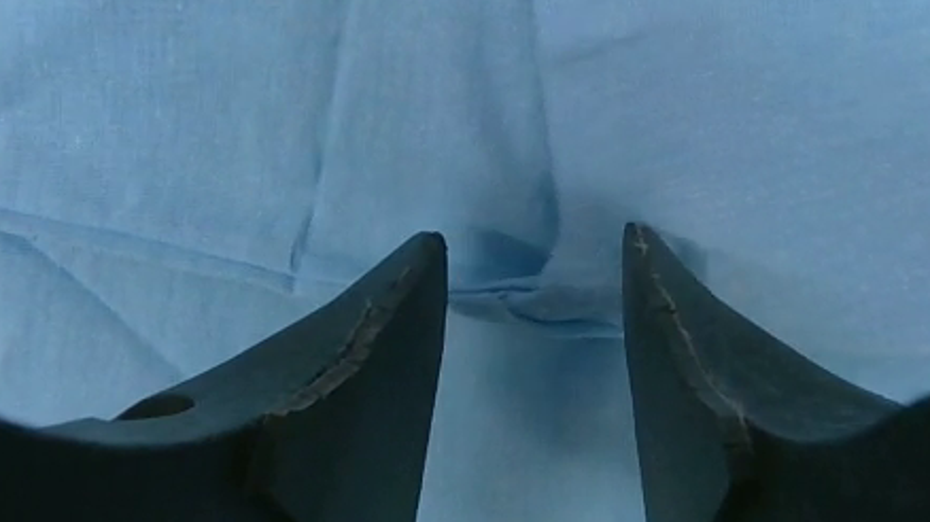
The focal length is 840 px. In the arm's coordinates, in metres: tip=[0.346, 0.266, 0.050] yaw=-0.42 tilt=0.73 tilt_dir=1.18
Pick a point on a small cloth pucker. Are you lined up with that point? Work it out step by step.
Small cloth pucker: pixel (527, 287)
Where the gripper would land if lowered straight down: (536, 238)
Offset right in the image ≈ -0.003 m
Offset up in the image ≈ -0.009 m
Image right, in the arm's axes = (cos(yaw), sin(yaw)) = (cos(-0.42), sin(-0.42)) = (0.913, -0.408)
Image up, in the arm's axes = (-sin(yaw), cos(yaw)) = (0.408, 0.913)
Move = offset right × image right + offset up × image up = -0.003 × (0.913, -0.408) + (-0.009) × (0.408, 0.913) = (-0.006, -0.007) m
Goal = tip + move = (0.346, 0.266) + (-0.006, -0.007) = (0.340, 0.259) m
Distance to move = √((-0.006)² + (-0.007)²) = 0.009 m
Lined up (within 0.02 m)? 0.009 < 0.02, so yes
